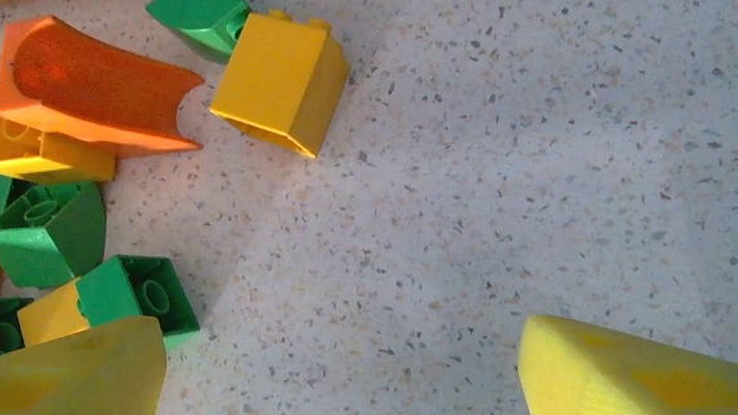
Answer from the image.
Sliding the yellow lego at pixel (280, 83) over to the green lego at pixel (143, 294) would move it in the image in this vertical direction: down.
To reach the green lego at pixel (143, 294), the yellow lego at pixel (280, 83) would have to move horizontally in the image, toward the left.
